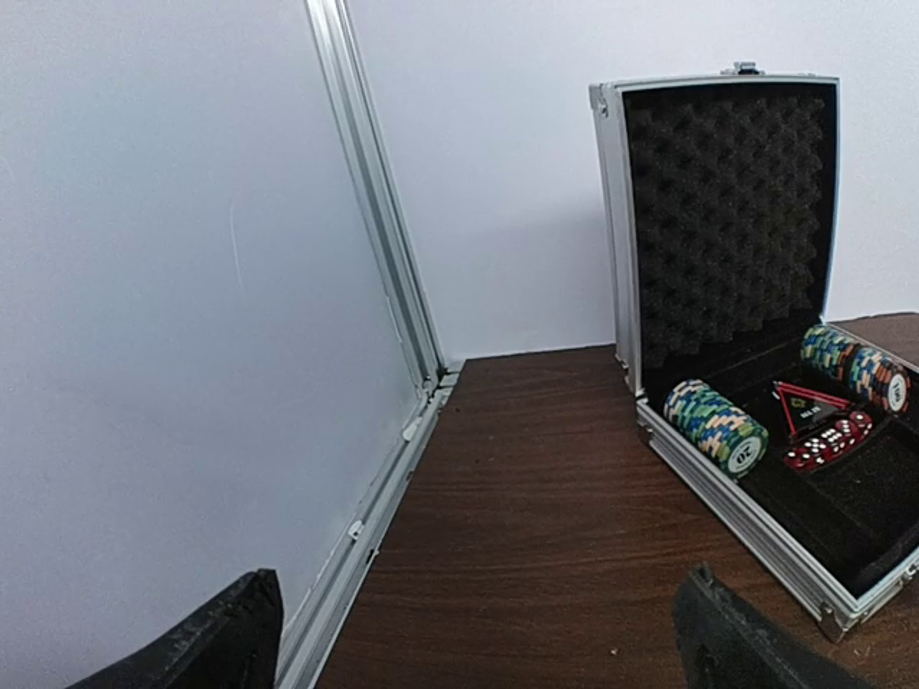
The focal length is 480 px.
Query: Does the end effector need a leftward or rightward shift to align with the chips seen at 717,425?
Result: right
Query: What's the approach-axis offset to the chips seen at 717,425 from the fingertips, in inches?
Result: 6.4 in
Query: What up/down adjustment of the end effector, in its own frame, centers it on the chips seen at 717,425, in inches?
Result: down: 2.4 in
